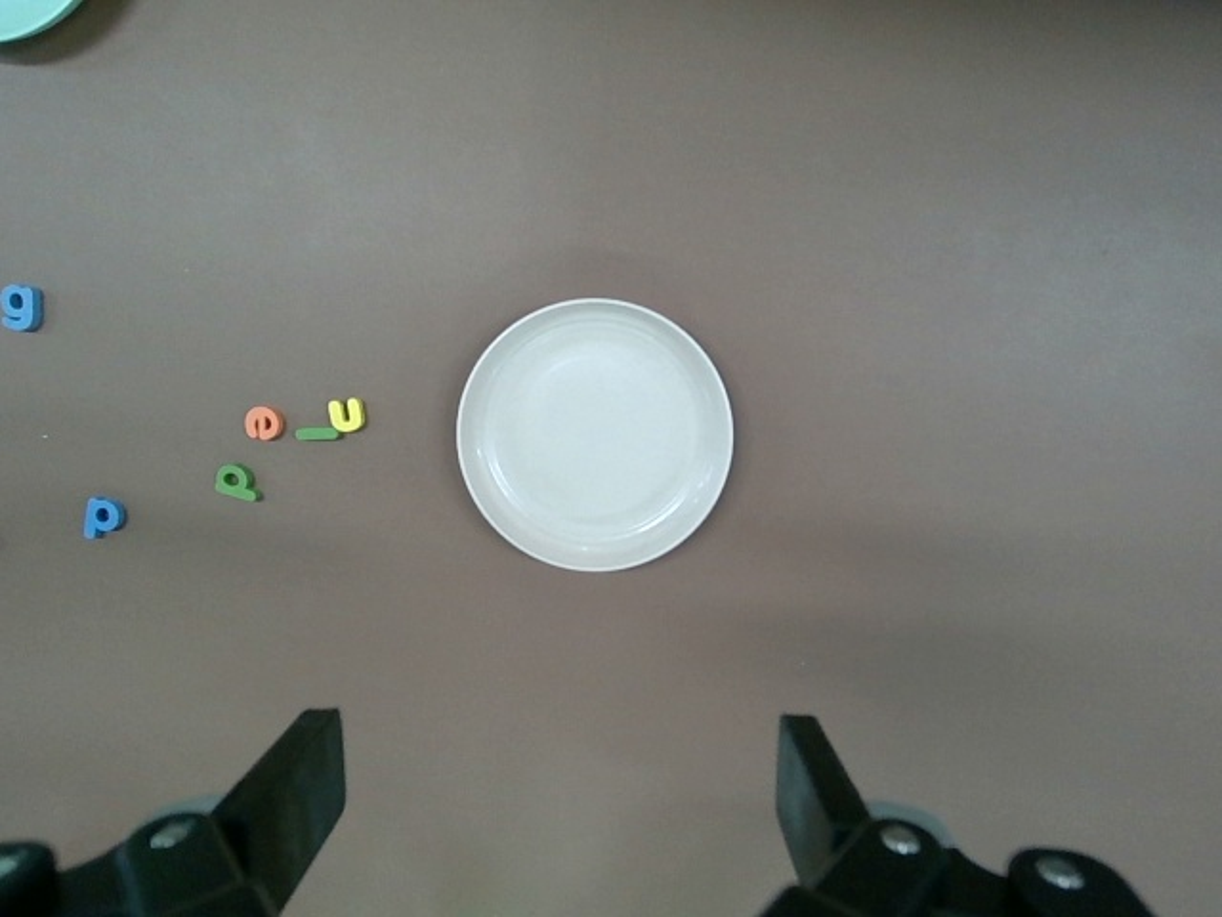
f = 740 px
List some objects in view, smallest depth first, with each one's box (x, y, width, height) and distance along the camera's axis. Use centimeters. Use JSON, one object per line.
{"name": "blue letter", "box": [0, 285, 44, 47], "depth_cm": 54.8}
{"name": "orange letter", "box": [244, 405, 40, 36], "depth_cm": 55.4}
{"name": "white plate", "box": [456, 300, 277, 271], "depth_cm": 55.5}
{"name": "blue letter", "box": [84, 497, 42, 42], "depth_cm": 57.4}

